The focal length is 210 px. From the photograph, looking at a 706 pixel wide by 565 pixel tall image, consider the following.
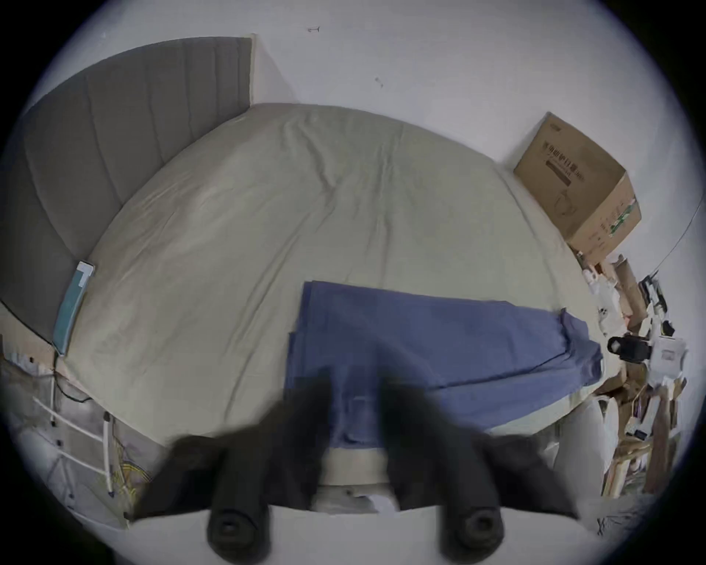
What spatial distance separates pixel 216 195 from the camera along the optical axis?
28.6 centimetres

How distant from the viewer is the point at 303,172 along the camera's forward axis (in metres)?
0.35

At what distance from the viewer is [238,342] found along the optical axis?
0.18m

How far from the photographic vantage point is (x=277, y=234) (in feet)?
0.86

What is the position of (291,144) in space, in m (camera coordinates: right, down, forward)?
(-0.150, -0.338, 0.422)

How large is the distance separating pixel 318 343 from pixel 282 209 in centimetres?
20.7

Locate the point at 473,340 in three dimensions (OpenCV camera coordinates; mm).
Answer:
(149, 71, 227)

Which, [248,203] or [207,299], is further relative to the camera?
[248,203]

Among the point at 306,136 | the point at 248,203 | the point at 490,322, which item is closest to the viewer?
the point at 490,322

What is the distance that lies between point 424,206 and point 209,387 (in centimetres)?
42.7

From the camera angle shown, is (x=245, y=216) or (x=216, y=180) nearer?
(x=245, y=216)

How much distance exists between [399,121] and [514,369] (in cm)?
100.6

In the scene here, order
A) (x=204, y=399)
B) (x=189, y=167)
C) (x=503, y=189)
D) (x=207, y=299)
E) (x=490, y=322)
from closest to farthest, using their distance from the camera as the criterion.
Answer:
(x=204, y=399) < (x=207, y=299) < (x=490, y=322) < (x=189, y=167) < (x=503, y=189)

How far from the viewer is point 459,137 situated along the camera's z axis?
820mm

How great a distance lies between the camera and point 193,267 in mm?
211

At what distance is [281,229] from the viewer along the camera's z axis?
0.27 m

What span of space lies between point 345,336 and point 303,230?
15.7 centimetres

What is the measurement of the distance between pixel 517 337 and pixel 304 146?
1.865 ft

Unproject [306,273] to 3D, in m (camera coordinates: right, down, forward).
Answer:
(-0.055, -0.011, 0.240)

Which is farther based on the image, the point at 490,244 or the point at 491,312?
the point at 490,244

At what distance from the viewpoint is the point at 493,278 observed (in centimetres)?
31.3

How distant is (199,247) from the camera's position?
0.749ft

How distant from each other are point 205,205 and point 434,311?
374 millimetres
